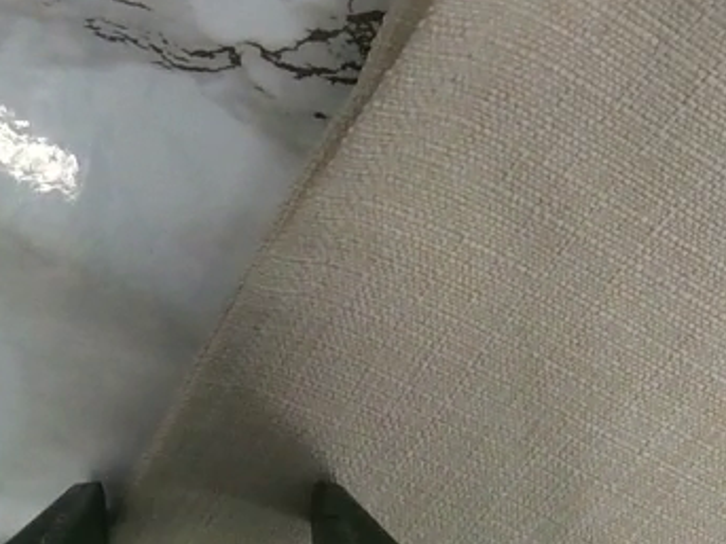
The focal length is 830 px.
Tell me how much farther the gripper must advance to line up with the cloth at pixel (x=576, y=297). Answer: About 1.4 cm
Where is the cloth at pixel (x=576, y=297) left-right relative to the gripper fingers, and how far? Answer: 5.9 cm right
